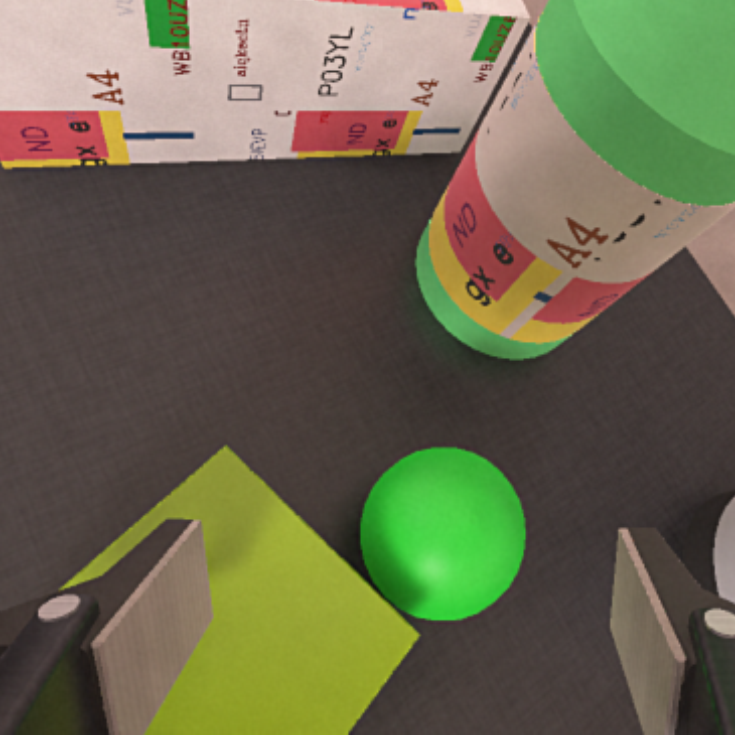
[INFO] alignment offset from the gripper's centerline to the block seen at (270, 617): left by 1.1 in; down by 0.6 in
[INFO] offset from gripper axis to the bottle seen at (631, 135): right by 1.7 in; up by 3.0 in
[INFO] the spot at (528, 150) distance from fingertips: 3.8 in
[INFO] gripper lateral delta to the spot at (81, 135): left by 4.0 in
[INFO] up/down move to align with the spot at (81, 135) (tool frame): up by 3.1 in
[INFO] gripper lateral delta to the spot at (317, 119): left by 1.6 in
